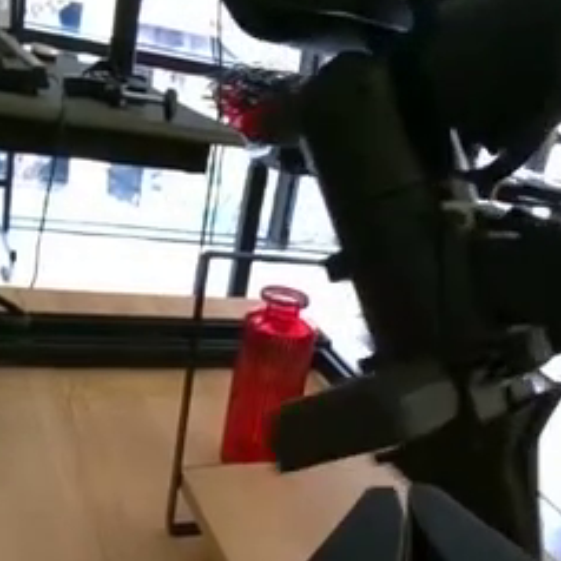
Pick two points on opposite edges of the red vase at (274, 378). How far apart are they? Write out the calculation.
Actual span ≈ 4.8 cm
Edges: (236, 370), (303, 384)
Span in the image = √((303 − 236)² + (384 − 370)²) = 68 px
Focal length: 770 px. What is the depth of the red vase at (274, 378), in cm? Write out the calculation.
Distance = focal length × actual span / span in the image = 770 × 4.8 / 68 = 54.4 cm
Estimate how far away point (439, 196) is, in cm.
27.8
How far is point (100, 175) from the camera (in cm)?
332.1
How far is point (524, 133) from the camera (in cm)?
26.0
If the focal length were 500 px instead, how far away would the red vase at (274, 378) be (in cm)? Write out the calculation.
Distance = focal length × actual span / span in the image = 500 × 4.8 / 68 = 35.3 cm
